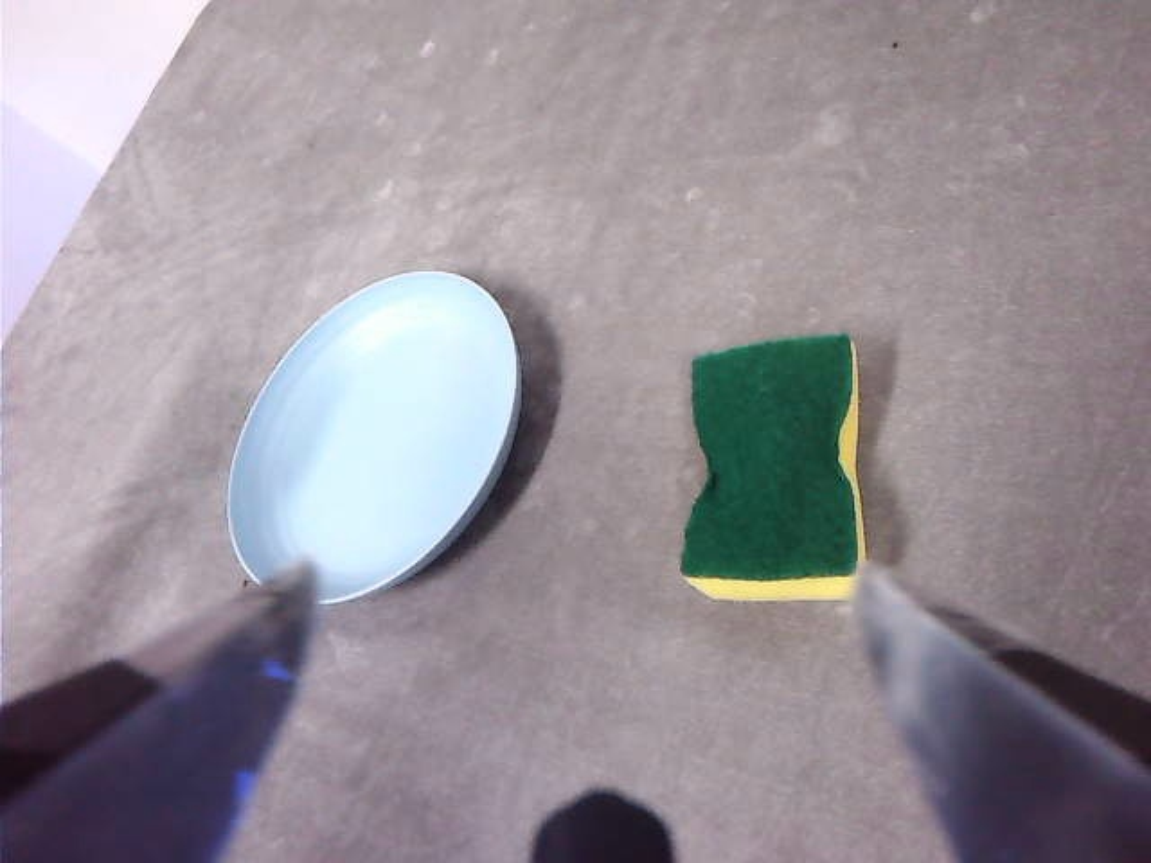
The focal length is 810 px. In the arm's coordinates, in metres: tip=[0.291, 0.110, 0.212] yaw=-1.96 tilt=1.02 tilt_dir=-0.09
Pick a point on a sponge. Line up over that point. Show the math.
Sponge: at (774, 531)
Where the gripper would land: (835, 790)
Offset right in the image: about -0.001 m
Offset up in the image: about 0.083 m
Image right, in the arm's axes = (cos(yaw), sin(yaw)) = (cos(-1.96), sin(-1.96)) = (-0.379, -0.925)
Image up, in the arm's axes = (-sin(yaw), cos(yaw)) = (0.925, -0.379)
Move = offset right * image right + offset up * image up = -0.001 * (-0.379, -0.925) + 0.083 * (0.925, -0.379) = (0.077, -0.031) m
Goal = tip + move = (0.291, 0.110) + (0.077, -0.031) = (0.368, 0.079) m
Distance to move = sqrt(0.077^2 + (-0.031)^2) = 0.083 m
Already lined up (within 0.02 m)? 0.083 >= 0.02, so no
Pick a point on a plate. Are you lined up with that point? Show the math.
Plate: at (378, 432)
Where the gripper would land: (835, 790)
Offset right in the image: about -0.228 m
Offset up in the image: about 0.206 m
Image right, in the arm's axes = (cos(yaw), sin(yaw)) = (cos(-1.96), sin(-1.96)) = (-0.379, -0.925)
Image up, in the arm's axes = (-sin(yaw), cos(yaw)) = (0.925, -0.379)
Move = offset right * image right + offset up * image up = -0.228 * (-0.379, -0.925) + 0.206 * (0.925, -0.379) = (0.277, 0.133) m
Goal = tip + move = (0.291, 0.110) + (0.277, 0.133) = (0.568, 0.243) m
Distance to move = sqrt(0.277^2 + 0.133^2) = 0.307 m
Lined up (within 0.02 m)? 0.307 >= 0.02, so no
